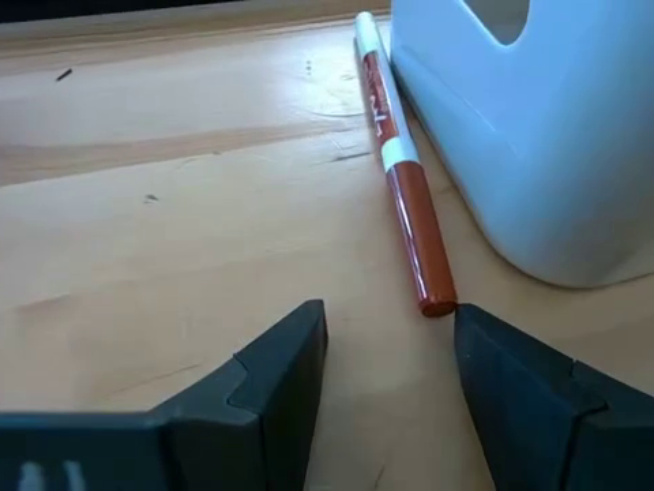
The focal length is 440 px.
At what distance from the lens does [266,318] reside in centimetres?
11.1

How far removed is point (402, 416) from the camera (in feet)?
0.319

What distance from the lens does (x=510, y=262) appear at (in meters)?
0.116

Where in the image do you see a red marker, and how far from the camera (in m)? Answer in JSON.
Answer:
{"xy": [402, 184], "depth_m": 0.124}

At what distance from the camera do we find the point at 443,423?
9.6 cm

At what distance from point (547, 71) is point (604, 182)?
0.077 feet

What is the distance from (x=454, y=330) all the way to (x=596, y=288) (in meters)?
0.043

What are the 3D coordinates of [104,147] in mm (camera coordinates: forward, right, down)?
(143, -70, -31)

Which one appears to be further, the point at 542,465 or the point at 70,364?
the point at 70,364

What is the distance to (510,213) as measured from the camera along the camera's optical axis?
103 millimetres

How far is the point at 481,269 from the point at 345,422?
2.14 inches

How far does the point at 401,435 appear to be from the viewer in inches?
3.75

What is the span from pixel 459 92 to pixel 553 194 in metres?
0.040

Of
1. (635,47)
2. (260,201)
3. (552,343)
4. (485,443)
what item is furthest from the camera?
(260,201)

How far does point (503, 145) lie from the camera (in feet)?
0.319

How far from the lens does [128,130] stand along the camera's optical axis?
148 mm

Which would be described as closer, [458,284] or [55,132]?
[458,284]

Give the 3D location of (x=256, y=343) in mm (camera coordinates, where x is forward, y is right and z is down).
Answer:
(80, -13, 18)
